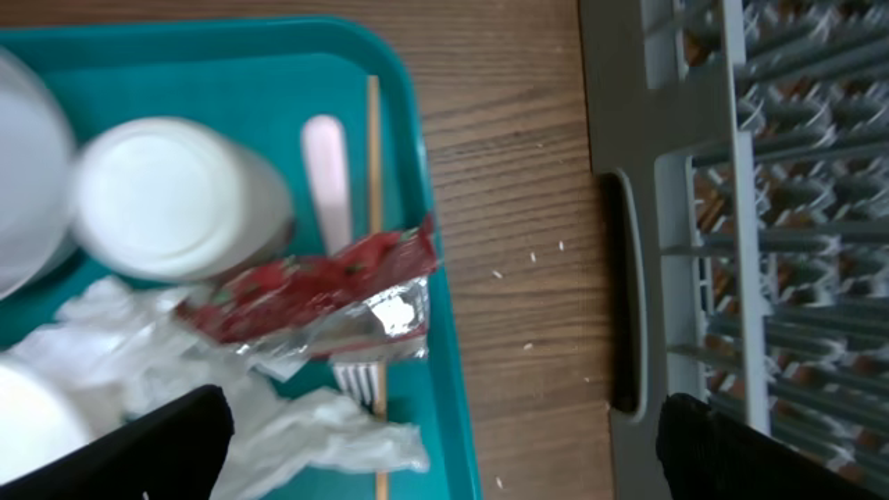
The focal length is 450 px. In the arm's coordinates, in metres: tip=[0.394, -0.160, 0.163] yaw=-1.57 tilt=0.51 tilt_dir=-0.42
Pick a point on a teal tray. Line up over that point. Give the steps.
Teal tray: pixel (242, 75)
Going straight down, the gripper lands at: (380, 316)
Gap right in the picture ≈ -0.073 m
Gap up in the picture ≈ 0.127 m
Picture right, in the arm's axes = (cos(yaw), sin(yaw)) = (cos(-1.57), sin(-1.57)) = (0.001, -1.000)
Picture up, in the arm's axes = (-sin(yaw), cos(yaw)) = (1.000, 0.001)
Move = gap right × picture right + gap up × picture up = -0.073 × (0.001, -1.000) + 0.127 × (1.000, 0.001) = (0.127, 0.073) m
New position = tip + move = (0.394, -0.160) + (0.127, 0.073) = (0.521, -0.087) m
Length of the move = √(0.127² + 0.073²) = 0.146 m
Lined up before the move (within 0.02 m)? 0.146 ≥ 0.02, so no
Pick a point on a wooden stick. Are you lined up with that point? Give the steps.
Wooden stick: pixel (375, 164)
Going straight down, the gripper lands at: (380, 316)
Gap right in the picture ≈ -0.002 m
Gap up in the picture ≈ 0.083 m
Picture right, in the arm's axes = (cos(yaw), sin(yaw)) = (cos(-1.57), sin(-1.57)) = (0.001, -1.000)
Picture up, in the arm's axes = (-sin(yaw), cos(yaw)) = (1.000, 0.001)
Move = gap right × picture right + gap up × picture up = -0.002 × (0.001, -1.000) + 0.083 × (1.000, 0.001) = (0.083, 0.002) m
New position = tip + move = (0.394, -0.160) + (0.083, 0.002) = (0.477, -0.158) m
Length of the move = √(0.083² + 0.002²) = 0.083 m
Lined up (within 0.02 m)? 0.083 ≥ 0.02, so no
